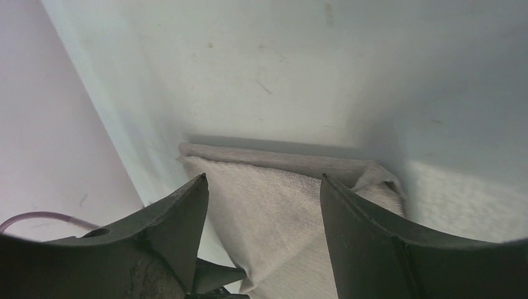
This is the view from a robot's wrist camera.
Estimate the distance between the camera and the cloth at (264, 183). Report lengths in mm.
227 mm
